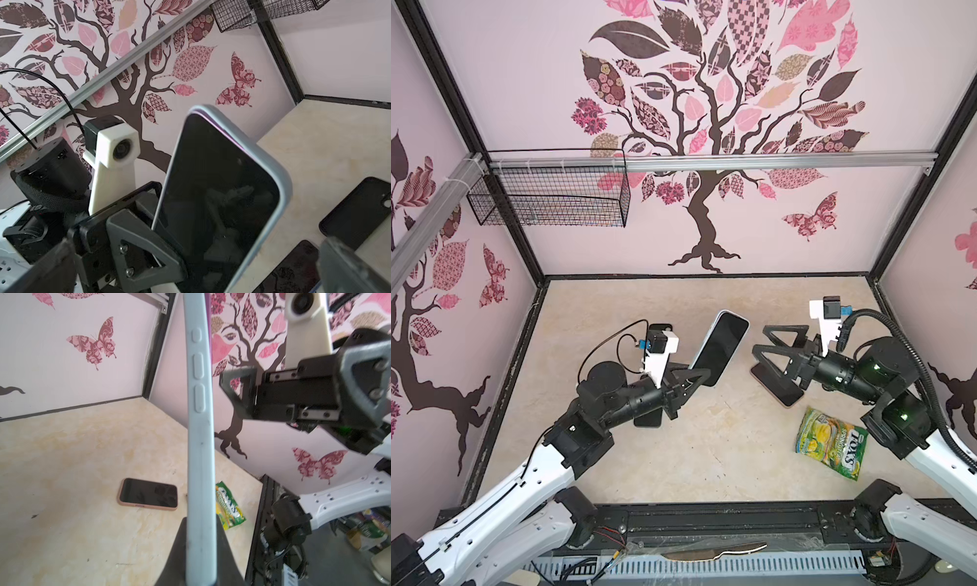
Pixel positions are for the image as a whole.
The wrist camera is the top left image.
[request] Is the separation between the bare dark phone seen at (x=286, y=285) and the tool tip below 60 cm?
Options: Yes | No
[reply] Yes
